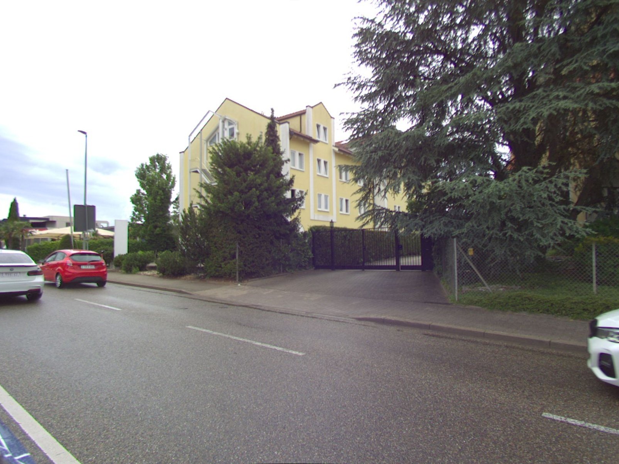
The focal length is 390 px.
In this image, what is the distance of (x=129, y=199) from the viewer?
41.0 m

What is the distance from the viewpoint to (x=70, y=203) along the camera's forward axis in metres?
28.0

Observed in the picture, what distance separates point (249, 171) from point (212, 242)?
129 inches

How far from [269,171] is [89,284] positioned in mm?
8662

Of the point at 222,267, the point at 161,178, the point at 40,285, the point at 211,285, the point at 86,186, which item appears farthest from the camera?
the point at 161,178

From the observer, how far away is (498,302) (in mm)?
8968

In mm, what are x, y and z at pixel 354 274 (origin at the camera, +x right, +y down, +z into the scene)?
(1910, 1744, 16372)

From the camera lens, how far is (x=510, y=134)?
8.98 metres

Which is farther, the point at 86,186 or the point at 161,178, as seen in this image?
the point at 161,178

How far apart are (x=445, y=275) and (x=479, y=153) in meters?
4.35

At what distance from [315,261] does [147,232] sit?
28.4 meters

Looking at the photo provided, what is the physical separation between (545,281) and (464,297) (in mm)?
2659

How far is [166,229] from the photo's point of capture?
41919mm

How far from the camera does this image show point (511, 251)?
9.10m

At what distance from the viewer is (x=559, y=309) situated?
822 centimetres

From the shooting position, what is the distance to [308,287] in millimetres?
13603

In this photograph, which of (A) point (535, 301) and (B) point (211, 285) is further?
(B) point (211, 285)

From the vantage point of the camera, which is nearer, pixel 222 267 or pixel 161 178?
pixel 222 267

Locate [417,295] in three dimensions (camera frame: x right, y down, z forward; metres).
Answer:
(3.02, 1.74, 10.98)

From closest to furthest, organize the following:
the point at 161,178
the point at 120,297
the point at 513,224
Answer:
the point at 513,224 → the point at 120,297 → the point at 161,178

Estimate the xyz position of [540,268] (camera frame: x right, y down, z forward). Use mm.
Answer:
(7214, 1107, 12330)

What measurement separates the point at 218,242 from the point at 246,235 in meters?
1.17

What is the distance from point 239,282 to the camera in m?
15.0
